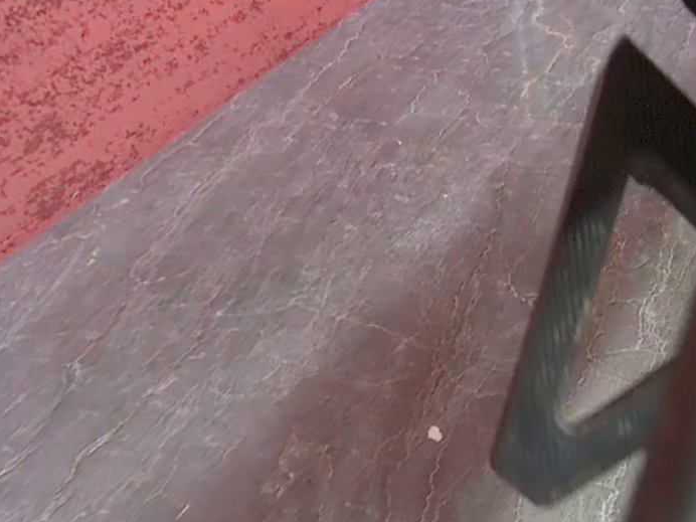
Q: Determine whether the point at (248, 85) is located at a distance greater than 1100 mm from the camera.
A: no
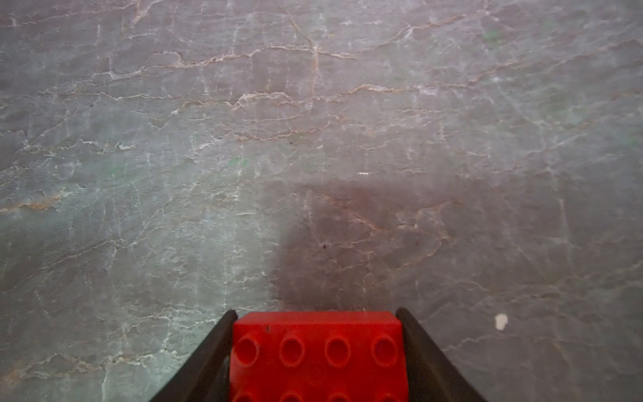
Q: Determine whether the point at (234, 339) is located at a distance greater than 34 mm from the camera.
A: yes
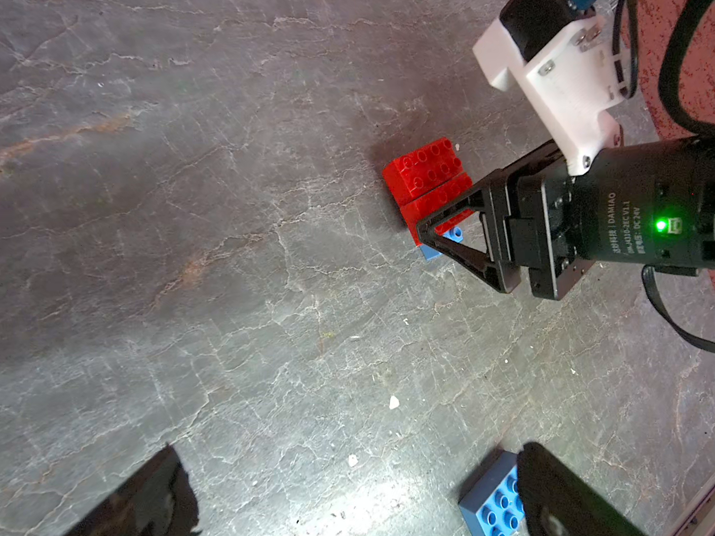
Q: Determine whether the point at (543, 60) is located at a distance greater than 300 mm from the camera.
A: no
